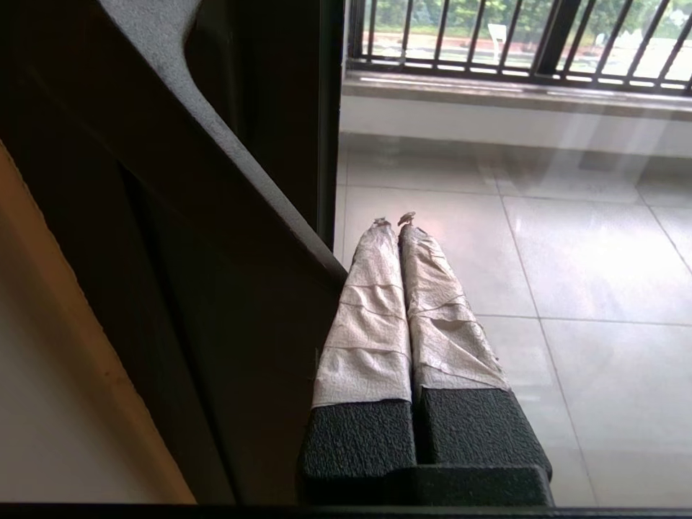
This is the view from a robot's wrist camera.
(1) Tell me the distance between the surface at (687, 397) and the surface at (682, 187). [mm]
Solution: 927 mm
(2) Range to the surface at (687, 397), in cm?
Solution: 120.7 cm
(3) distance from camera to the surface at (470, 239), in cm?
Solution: 151.4 cm
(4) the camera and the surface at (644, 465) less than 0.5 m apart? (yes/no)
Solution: no
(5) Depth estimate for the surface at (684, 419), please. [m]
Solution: 1.163 m
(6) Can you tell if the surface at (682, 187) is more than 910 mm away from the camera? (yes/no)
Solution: yes
